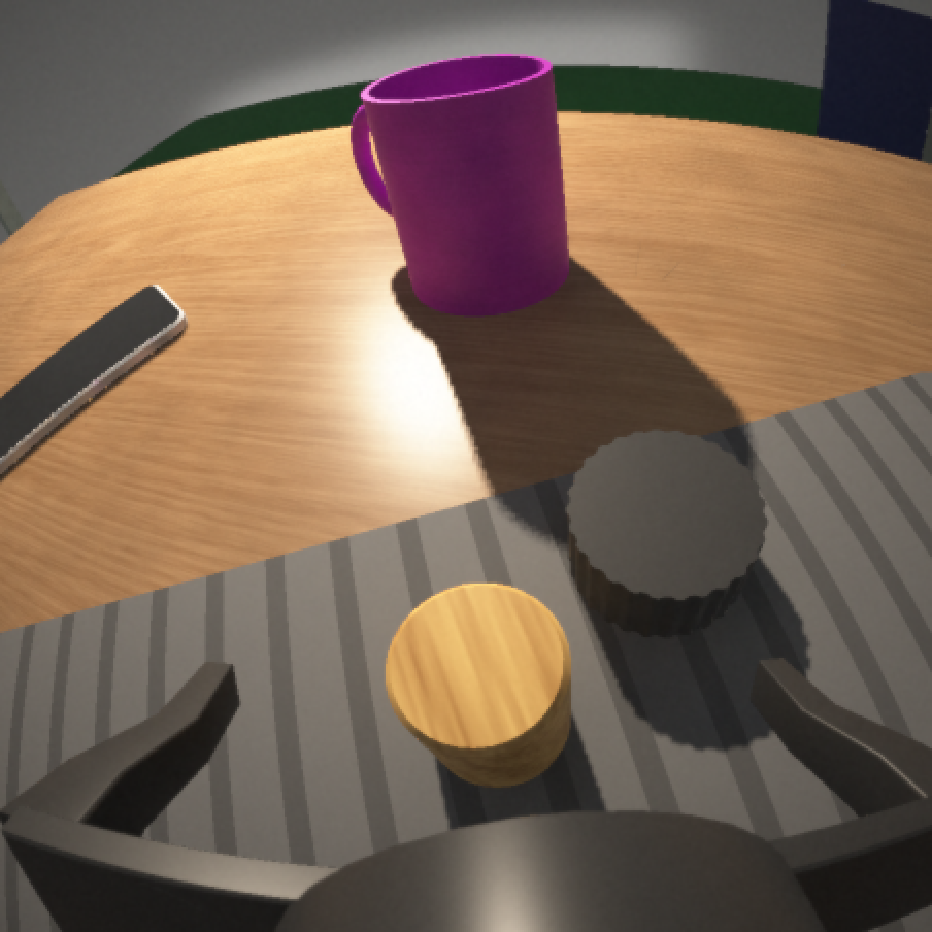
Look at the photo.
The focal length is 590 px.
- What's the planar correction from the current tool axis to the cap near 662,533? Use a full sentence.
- In the plane normal to the approach direction, the tool must move to align with the cap near 662,533 by 4.4 cm right and 1.9 cm up.
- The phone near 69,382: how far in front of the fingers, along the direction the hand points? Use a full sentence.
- The forward distance from the fingertips along the gripper's pointing direction to the phone near 69,382 is 19.2 cm.
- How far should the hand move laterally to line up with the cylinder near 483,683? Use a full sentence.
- The left/right displacement of the cylinder near 483,683 relative to the tool tip is 0.4 cm left.
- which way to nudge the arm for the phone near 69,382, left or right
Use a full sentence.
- The lateral correction needed for the phone near 69,382 is to the left.
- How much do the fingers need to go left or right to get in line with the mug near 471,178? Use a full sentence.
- Compared with the fingertips, the mug near 471,178 sits off to the side by 0.3 cm left.
